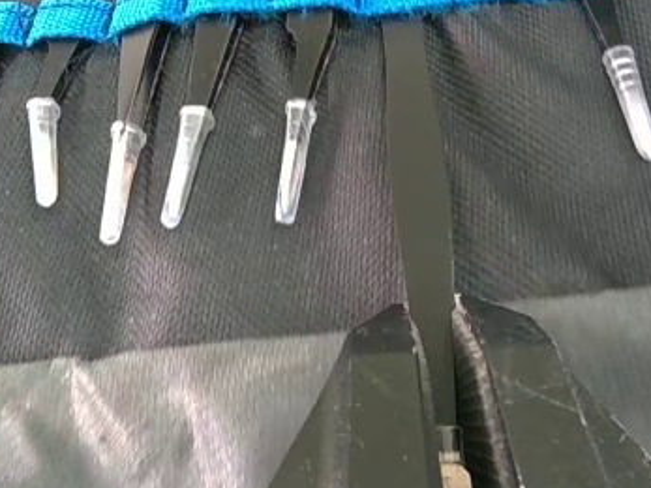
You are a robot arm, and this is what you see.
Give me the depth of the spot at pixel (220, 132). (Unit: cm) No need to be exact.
14 centimetres.

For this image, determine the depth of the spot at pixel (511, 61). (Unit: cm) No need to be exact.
14 centimetres.

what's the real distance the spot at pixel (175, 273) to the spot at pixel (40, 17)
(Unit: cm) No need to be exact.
7 centimetres.

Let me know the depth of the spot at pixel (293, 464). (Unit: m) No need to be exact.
0.07 metres.

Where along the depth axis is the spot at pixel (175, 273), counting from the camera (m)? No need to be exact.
0.12 metres.

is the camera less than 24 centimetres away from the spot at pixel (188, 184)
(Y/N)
Y.

